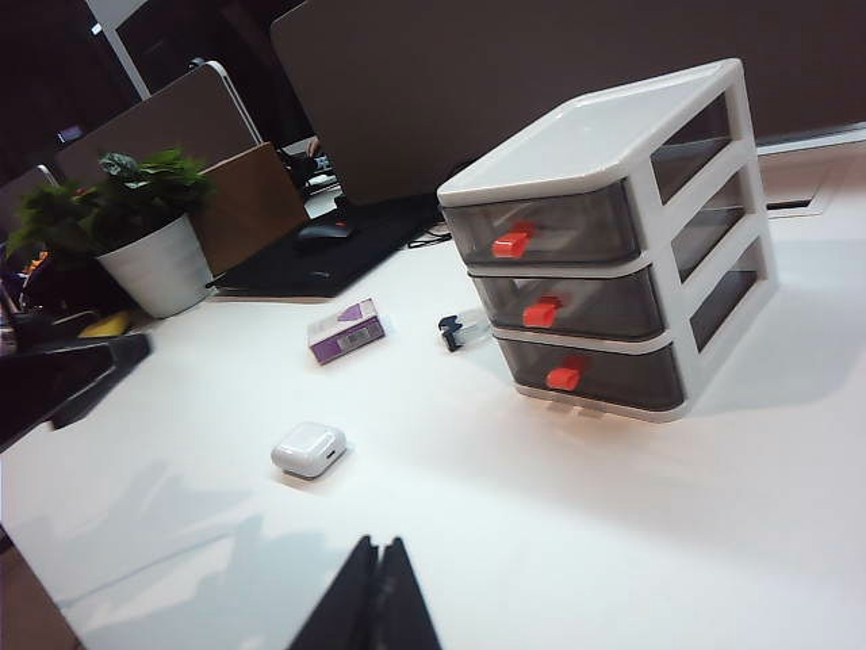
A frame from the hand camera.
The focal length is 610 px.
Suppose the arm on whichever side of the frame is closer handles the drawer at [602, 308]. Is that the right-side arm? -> Yes.
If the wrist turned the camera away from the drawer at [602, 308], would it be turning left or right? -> Left.
